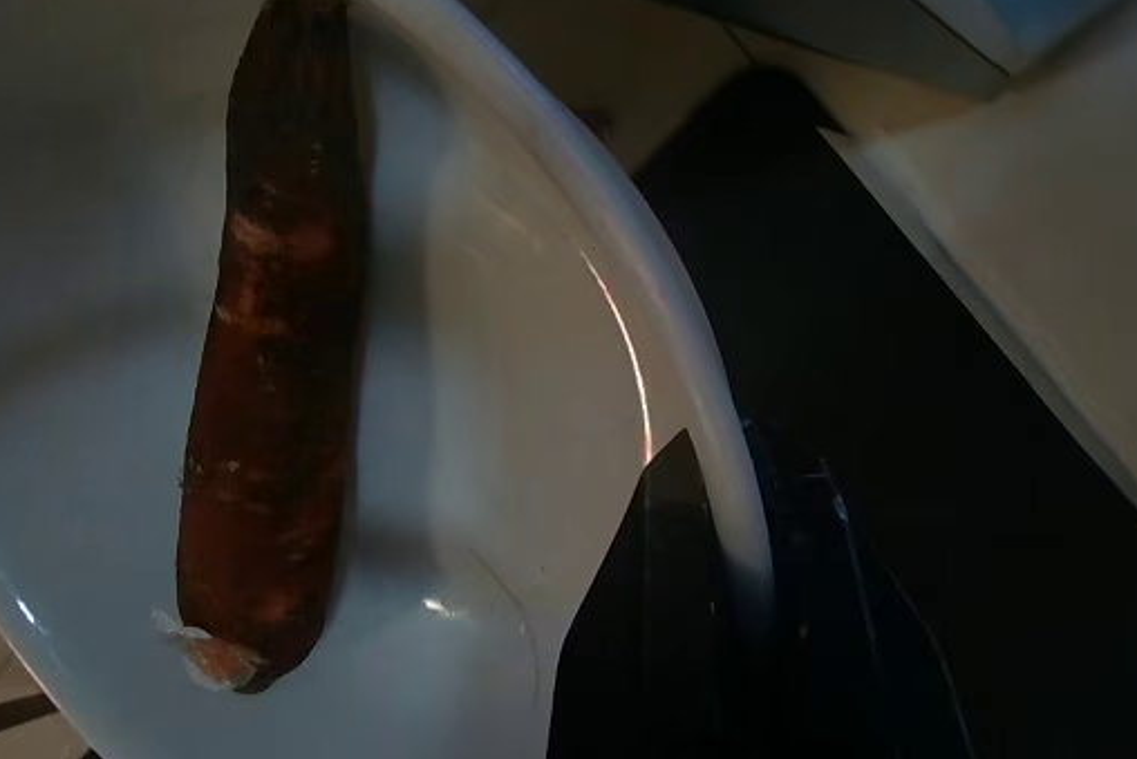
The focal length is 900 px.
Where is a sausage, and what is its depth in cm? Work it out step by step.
Location: (280, 336)
Opposite edges: (207, 332), (363, 345)
Apparent size = √((363 − 207)² + (345 − 332)²) = 157 px
True size ≈ 2.3 cm
Depth = focal length × true size ÷ apparent size = 900 × 2.3 ÷ 157 = 13.2 cm
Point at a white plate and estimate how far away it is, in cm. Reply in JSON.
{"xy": [513, 280], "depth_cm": 11.7}
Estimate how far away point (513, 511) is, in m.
0.134
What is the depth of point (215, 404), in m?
0.132
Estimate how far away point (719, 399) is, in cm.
7.6
